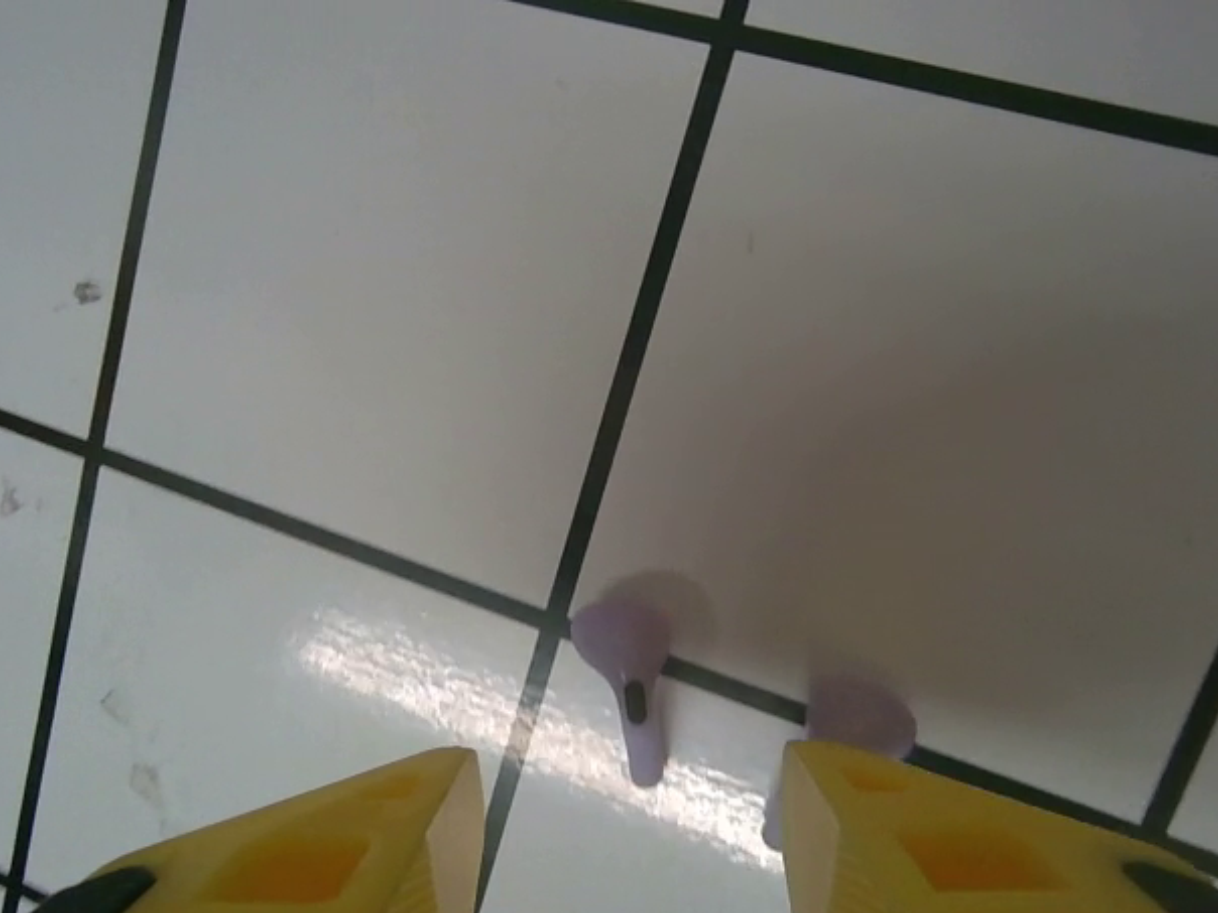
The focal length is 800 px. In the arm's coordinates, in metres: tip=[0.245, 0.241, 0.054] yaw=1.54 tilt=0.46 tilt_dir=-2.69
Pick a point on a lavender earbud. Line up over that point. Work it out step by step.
Lavender earbud: at (632, 690)
Spot straight below the gripper: (685, 679)
Error right in the image ≈ -0.006 m
Error up in the image ≈ 0.002 m
Image right, in the arm's axes = (cos(yaw), sin(yaw)) = (cos(1.54), sin(1.54)) = (0.031, 1.000)
Image up, in the arm's axes = (-sin(yaw), cos(yaw)) = (-1.000, 0.031)
Move = error right × image right + error up × image up = -0.006 × (0.031, 1.000) + 0.002 × (-1.000, 0.031) = (-0.002, -0.006) m
Target = tip + move = (0.245, 0.241) + (-0.002, -0.006) = (0.243, 0.235) m
Distance to move = √((-0.002)² + (-0.006)²) = 0.006 m
Lined up before the move (within 0.02 m)? 0.006 < 0.02, so yes
